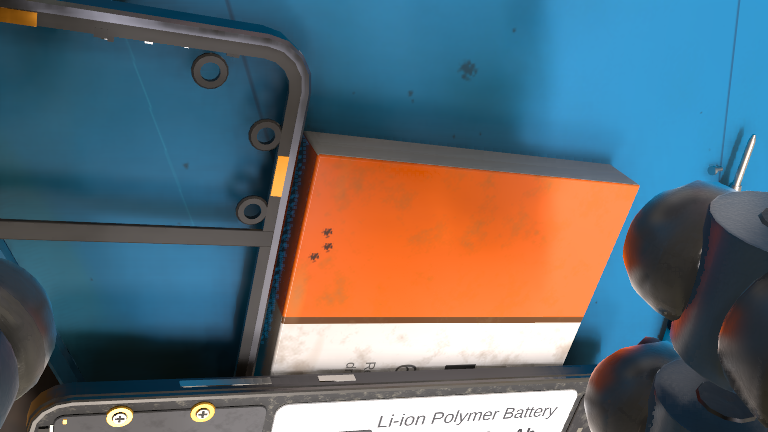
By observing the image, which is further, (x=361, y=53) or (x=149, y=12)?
(x=361, y=53)

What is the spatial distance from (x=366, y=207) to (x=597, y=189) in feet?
0.193

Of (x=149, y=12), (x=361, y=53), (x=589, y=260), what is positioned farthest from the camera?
(x=589, y=260)

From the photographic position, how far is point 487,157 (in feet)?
0.540

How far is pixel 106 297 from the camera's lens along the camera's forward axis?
155 mm

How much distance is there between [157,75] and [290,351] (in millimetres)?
68

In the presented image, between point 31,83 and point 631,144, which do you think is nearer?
point 31,83

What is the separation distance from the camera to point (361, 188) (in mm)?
148

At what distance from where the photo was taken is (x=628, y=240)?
0.106 m

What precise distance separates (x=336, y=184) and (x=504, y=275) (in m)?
0.053

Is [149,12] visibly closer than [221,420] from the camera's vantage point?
Yes

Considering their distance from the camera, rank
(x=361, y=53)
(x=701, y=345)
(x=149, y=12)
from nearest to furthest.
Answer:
(x=701, y=345), (x=149, y=12), (x=361, y=53)

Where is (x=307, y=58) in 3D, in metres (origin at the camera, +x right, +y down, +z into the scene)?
(-0.016, -0.032, 0.144)

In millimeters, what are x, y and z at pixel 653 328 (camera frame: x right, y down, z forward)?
(86, 36, 225)

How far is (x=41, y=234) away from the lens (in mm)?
134

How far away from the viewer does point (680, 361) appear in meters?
0.114

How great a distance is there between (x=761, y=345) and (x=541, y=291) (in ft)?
0.325

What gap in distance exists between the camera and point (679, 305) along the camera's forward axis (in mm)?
99

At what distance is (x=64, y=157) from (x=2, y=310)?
1.95 inches

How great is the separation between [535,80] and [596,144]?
28 millimetres

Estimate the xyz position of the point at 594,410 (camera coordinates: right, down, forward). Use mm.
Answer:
(35, 32, 117)

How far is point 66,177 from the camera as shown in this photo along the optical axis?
0.139 meters

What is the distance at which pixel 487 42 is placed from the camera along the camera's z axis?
0.156 m
